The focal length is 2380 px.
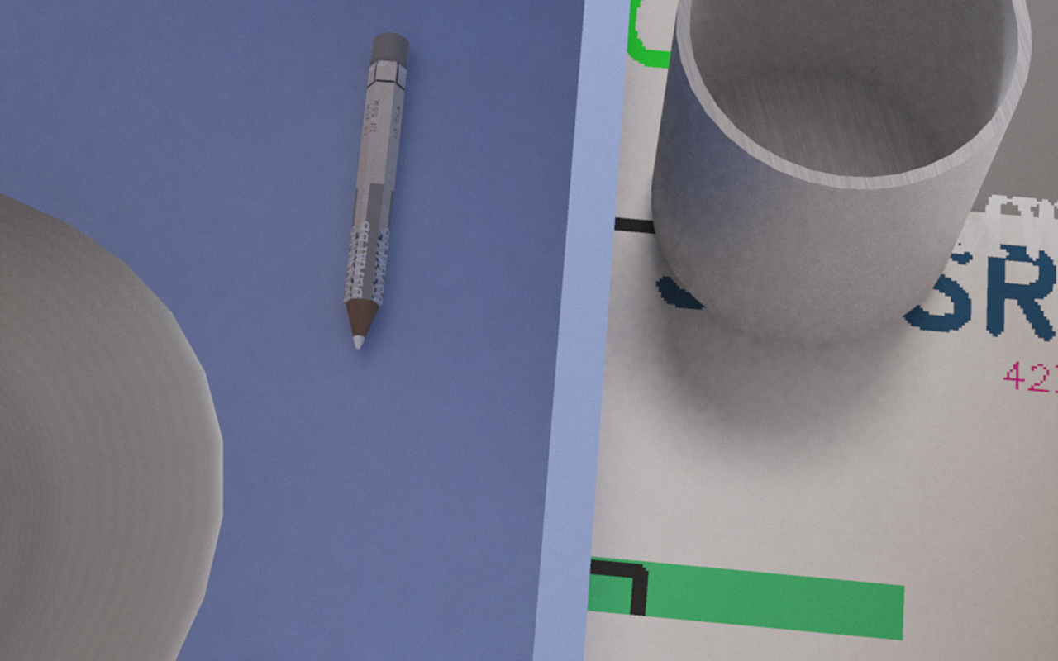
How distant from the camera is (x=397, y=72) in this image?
622mm

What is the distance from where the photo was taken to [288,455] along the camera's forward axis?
0.59 m

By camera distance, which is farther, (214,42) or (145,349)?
(214,42)

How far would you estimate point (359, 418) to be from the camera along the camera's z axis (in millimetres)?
594

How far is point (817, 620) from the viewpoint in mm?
580

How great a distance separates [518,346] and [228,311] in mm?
74

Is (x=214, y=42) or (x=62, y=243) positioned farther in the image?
(x=214, y=42)

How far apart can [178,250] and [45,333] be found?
0.12m

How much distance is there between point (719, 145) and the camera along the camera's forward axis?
0.53m

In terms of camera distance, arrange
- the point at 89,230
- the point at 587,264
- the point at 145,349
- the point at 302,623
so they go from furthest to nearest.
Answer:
the point at 89,230 > the point at 302,623 > the point at 145,349 > the point at 587,264

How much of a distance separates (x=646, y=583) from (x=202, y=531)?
0.16 meters

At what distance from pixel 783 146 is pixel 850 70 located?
0.03m

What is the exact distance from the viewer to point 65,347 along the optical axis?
493 millimetres

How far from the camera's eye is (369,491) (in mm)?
587

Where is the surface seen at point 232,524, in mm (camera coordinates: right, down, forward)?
(-73, 47, 583)

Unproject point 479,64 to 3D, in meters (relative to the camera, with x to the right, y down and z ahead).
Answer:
(-0.013, -0.071, 0.633)

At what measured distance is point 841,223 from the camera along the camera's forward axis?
21.23 inches
